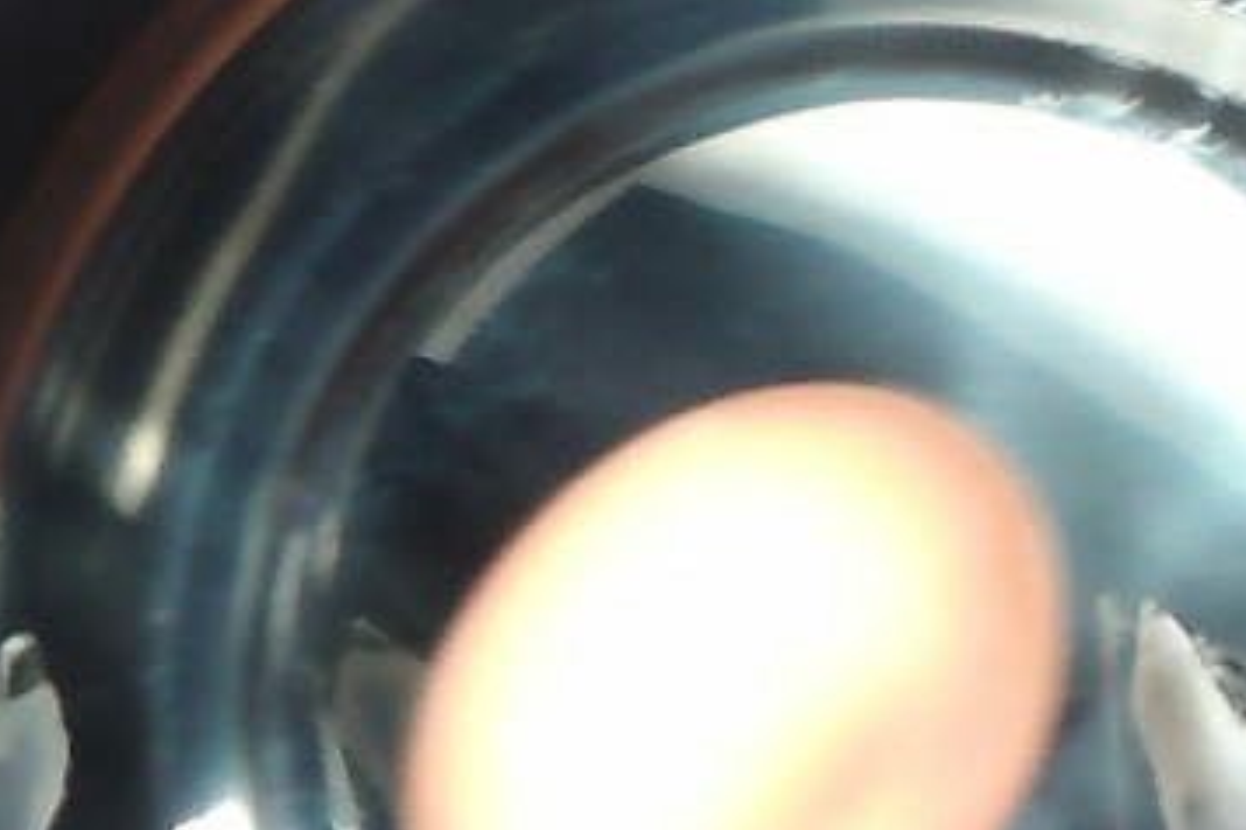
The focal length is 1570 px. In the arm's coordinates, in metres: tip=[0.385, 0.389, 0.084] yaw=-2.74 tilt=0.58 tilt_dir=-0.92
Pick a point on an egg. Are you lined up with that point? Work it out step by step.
Egg: at (733, 705)
Spot straight below the gripper: (610, 684)
Offset right in the image ≈ 0.012 m
Offset up in the image ≈ -0.001 m
Image right, in the arm's axes = (cos(yaw), sin(yaw)) = (cos(-2.74), sin(-2.74)) = (-0.920, -0.391)
Image up, in the arm's axes = (-sin(yaw), cos(yaw)) = (0.391, -0.920)
Move = offset right * image right + offset up * image up = 0.012 * (-0.920, -0.391) + (-0.001) * (0.391, -0.920) = (-0.011, -0.004) m
Goal = tip + move = (0.385, 0.389) + (-0.011, -0.004) = (0.374, 0.385) m
Distance to move = sqrt((-0.011)^2 + (-0.004)^2) = 0.012 m
Lined up (within 0.02 m)? 0.012 < 0.02, so yes
